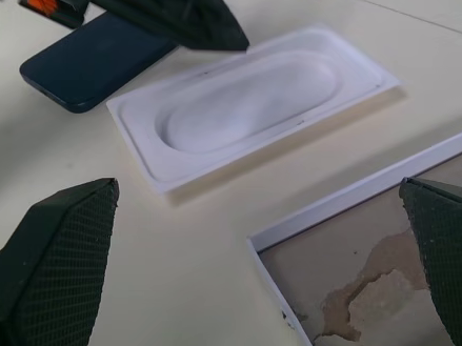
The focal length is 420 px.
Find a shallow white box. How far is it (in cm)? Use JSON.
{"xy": [193, 122], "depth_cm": 25.5}
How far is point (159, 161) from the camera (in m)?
0.24
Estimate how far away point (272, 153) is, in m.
0.23
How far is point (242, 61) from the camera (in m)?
0.28
